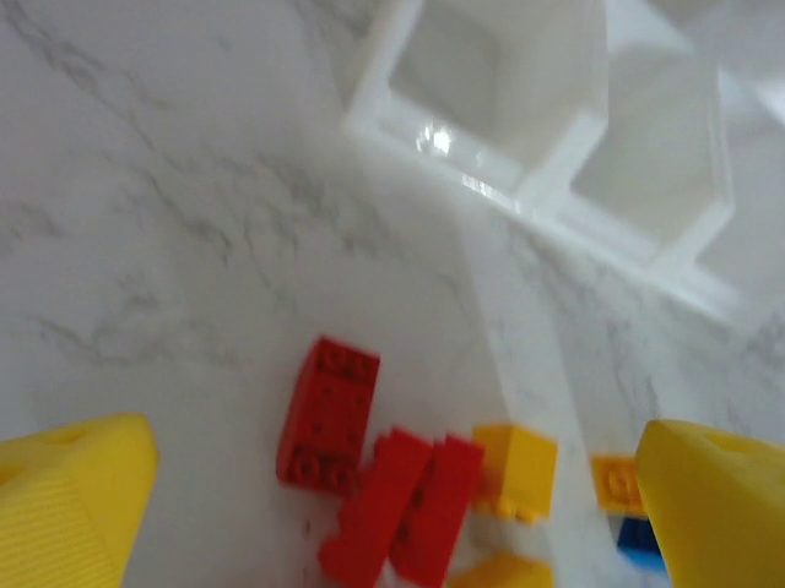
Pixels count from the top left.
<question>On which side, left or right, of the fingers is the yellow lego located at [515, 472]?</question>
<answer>right</answer>
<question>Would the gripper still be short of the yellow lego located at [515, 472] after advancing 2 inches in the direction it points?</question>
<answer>yes</answer>
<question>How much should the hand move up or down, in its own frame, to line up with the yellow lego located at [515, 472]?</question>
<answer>4.6 inches down</answer>
